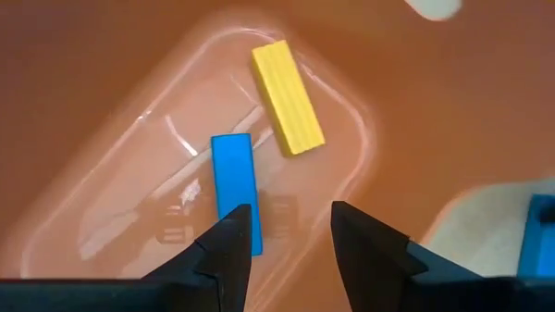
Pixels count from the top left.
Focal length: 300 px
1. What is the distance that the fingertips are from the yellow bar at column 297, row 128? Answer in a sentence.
The gap between the jaw tips and the yellow bar is about 9.4 cm.
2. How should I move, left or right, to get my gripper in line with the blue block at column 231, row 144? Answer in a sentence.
The blue block at column 231, row 144 lies to the gripper's left.
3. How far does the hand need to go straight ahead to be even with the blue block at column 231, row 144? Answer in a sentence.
Moving straight along its axis, the tool tip reaches the level of the blue block at column 231, row 144 after 8.0 cm.
